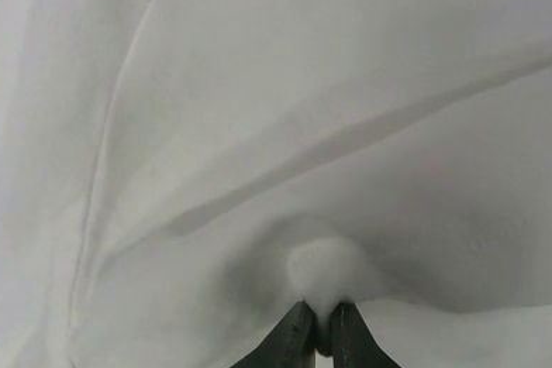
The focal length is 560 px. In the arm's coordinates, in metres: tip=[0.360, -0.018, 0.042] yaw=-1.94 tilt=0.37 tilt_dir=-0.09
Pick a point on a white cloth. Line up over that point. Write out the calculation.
White cloth: pixel (328, 265)
Going straight down, the gripper lands at: (329, 286)
Offset right in the image ≈ 0.000 m
Offset up in the image ≈ 0.006 m
Image right, in the arm's axes = (cos(yaw), sin(yaw)) = (cos(-1.94), sin(-1.94)) = (-0.361, -0.933)
Image up, in the arm's axes = (-sin(yaw), cos(yaw)) = (0.933, -0.361)
Move = offset right × image right + offset up × image up = 0.000 × (-0.361, -0.933) + 0.006 × (0.933, -0.361) = (0.006, -0.002) m
New position = tip + move = (0.360, -0.018) + (0.006, -0.002) = (0.366, -0.020) m
Length of the move = √(0.006² + (-0.002)²) = 0.006 m
Lined up before the move (within 0.02 m)? 0.006 < 0.02, so yes
